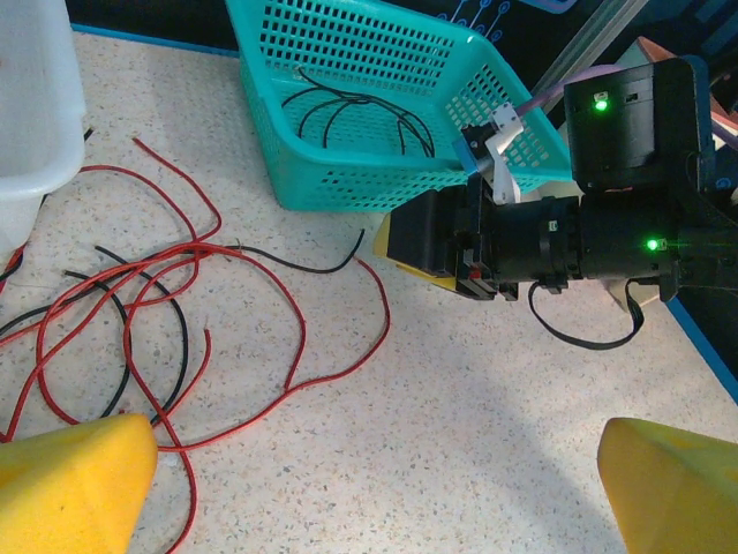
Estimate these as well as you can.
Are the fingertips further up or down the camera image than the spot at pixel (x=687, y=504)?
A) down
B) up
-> B
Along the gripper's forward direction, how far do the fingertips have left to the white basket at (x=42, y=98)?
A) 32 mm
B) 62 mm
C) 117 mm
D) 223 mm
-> D
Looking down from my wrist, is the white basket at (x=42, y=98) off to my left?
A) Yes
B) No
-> A
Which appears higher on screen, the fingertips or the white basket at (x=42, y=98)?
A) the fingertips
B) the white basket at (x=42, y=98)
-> B
